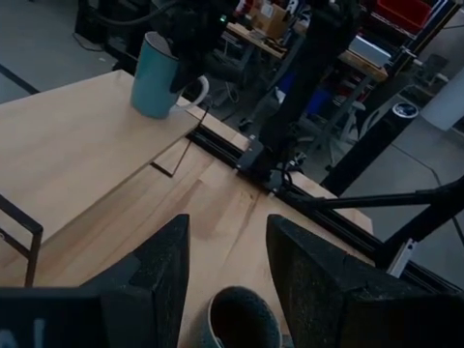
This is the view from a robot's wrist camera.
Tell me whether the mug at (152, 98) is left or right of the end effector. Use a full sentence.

From the hand's current position, the mug at (152, 98) is to the left.

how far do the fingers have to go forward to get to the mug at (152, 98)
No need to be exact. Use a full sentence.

Along where the gripper points, the separation between its tips and the mug at (152, 98) is 44 cm.

